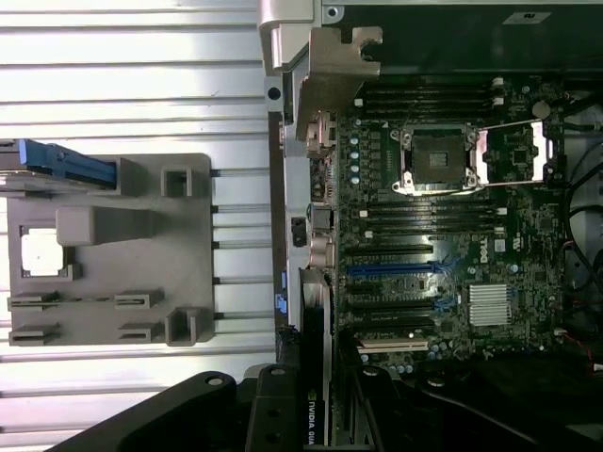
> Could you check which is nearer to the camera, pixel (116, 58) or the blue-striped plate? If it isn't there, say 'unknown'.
unknown
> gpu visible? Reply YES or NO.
YES.
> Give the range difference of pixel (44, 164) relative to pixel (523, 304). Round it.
-15 centimetres.
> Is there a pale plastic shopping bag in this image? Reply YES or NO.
NO.
